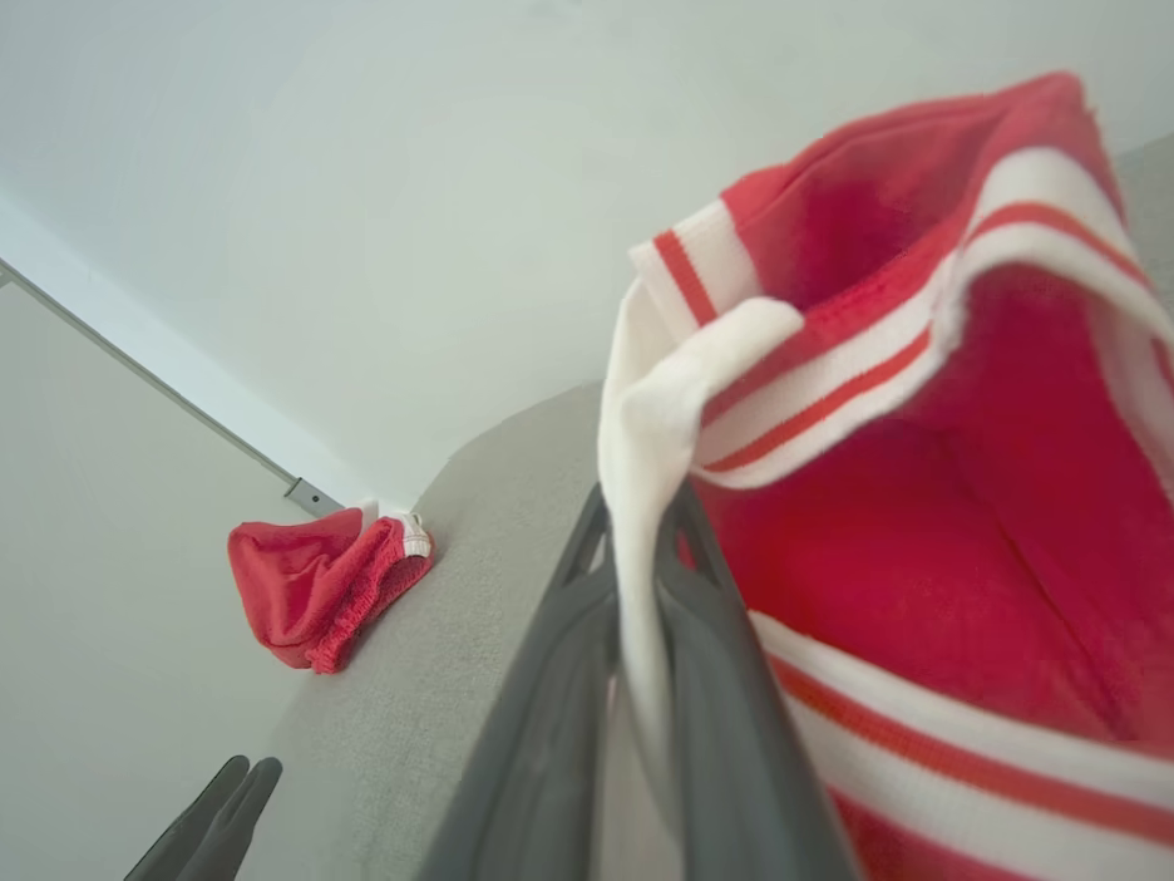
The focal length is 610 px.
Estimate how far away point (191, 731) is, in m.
0.908
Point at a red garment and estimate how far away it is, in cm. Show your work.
Location: (325, 571)
Opposite edges: (243, 604), (419, 579)
Apparent span = sqrt((419 - 243)^2 + (604 - 579)^2) = 178 px
True span ≈ 15.2 cm
Depth = focal length * true span / apparent span = 610 * 15.2 / 178 = 52.1 cm
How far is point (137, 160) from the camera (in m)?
0.767
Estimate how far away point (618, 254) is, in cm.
63.8
